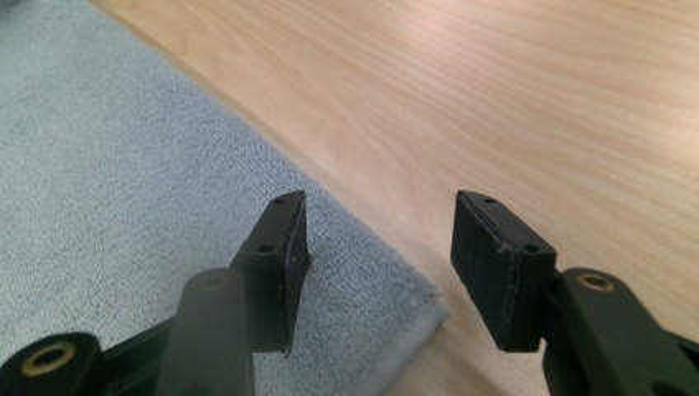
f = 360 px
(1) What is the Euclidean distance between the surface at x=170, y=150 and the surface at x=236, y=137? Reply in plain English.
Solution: I get 0.033 m.
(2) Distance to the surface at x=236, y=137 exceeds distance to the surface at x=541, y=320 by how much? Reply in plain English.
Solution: Looks like 0.096 m.
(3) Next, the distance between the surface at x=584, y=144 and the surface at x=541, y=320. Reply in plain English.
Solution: Around 0.101 m.
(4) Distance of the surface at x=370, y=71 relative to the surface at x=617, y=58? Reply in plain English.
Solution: I get 0.113 m.
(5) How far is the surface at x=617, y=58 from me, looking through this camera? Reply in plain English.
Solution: It's about 0.162 m away.
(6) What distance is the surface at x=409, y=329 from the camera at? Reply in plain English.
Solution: Its depth is about 0.097 m.
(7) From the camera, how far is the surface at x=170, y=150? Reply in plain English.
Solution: Around 0.171 m.
